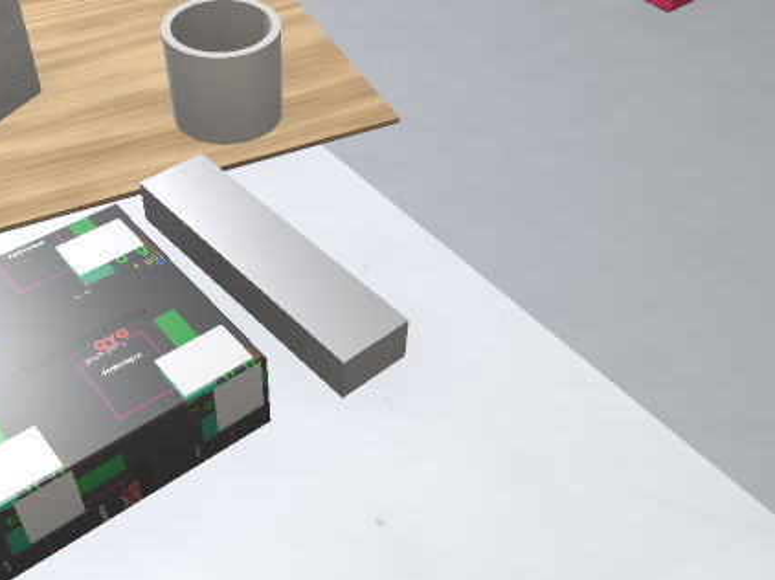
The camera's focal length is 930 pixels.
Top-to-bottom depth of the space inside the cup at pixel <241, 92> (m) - 0.033 m
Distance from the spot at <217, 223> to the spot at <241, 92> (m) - 0.068 m
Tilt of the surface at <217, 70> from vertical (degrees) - 1 degree
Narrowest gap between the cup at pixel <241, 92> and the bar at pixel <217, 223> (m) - 0.026 m
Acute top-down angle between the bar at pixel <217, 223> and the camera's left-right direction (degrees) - 47 degrees
